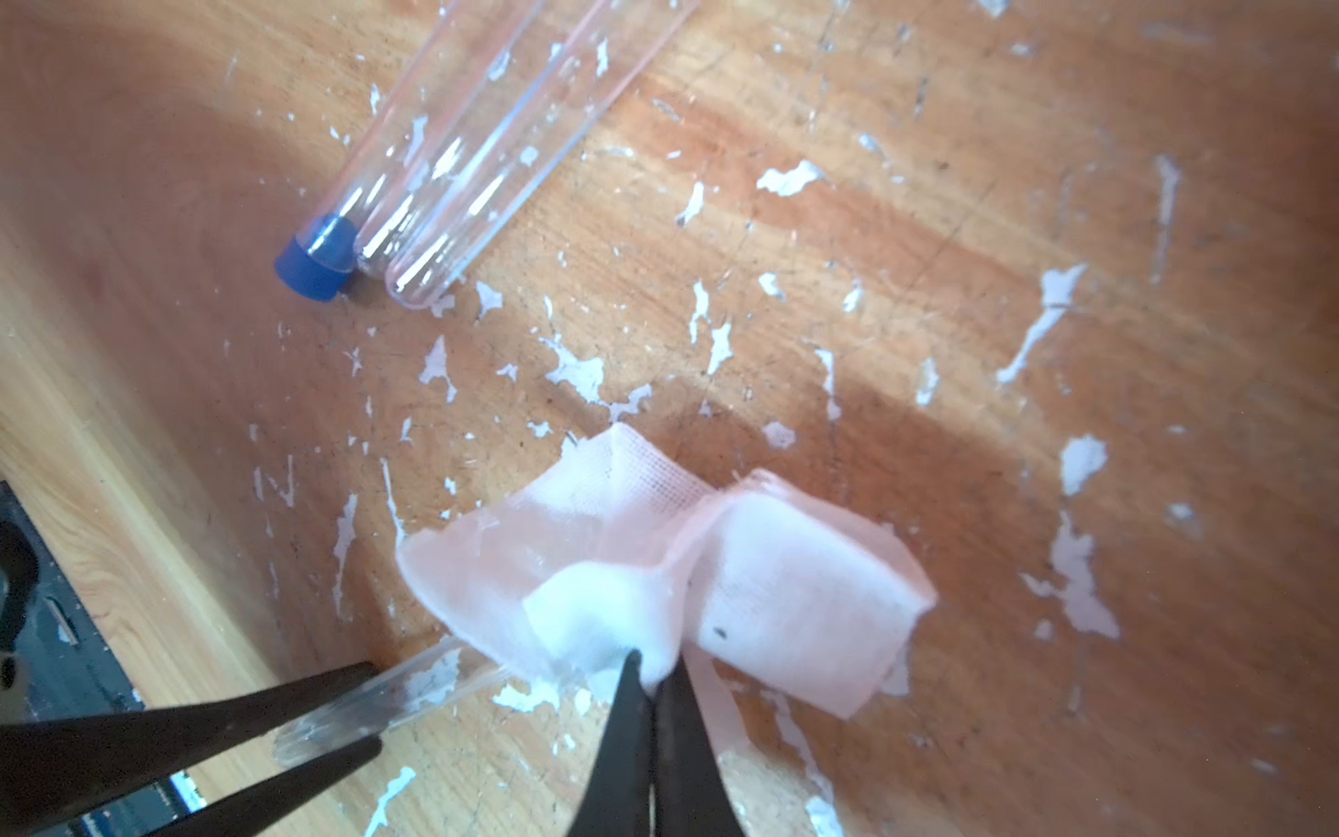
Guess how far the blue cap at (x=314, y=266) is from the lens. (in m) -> 0.130 m
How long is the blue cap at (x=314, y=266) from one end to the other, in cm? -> 2.3 cm
